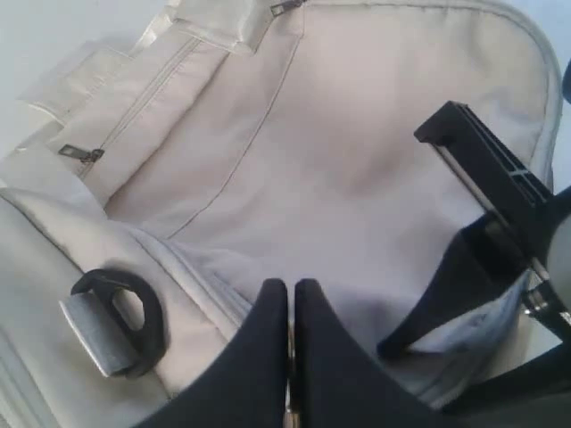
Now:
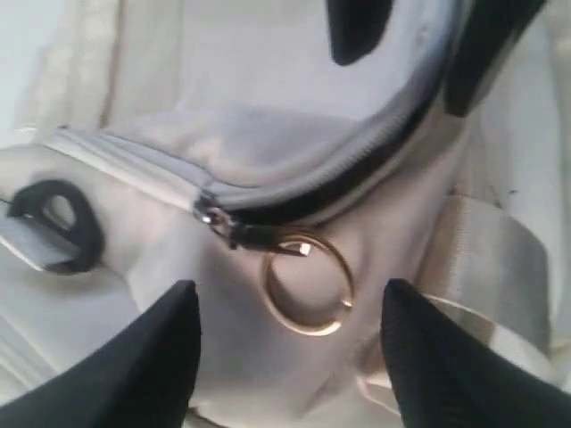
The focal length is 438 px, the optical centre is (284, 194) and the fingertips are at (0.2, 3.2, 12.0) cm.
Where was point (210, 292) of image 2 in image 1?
out of view
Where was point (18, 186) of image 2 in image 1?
[92, 264]
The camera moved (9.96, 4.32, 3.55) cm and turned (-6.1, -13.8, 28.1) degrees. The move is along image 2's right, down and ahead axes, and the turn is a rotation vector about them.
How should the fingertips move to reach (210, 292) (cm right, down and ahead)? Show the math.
Same point in image 1: out of view, so can't triangulate
Estimated depth ≈ 15.5 cm
Right of the camera = (x − centre x) × depth / focal length = (210 − 284) × 15.5 / 438 = -2.6 cm
Down from the camera = (y − centre y) × depth / focal length = (292 − 194) × 15.5 / 438 = 3.5 cm
Offset = (right, down, depth) − fingertips = (-2.6, 3.5, 15.5) − (0.2, 3.2, 12.0) = (-2.8, 0.3, 3.5) cm
Is that point where the fingertips would close? no
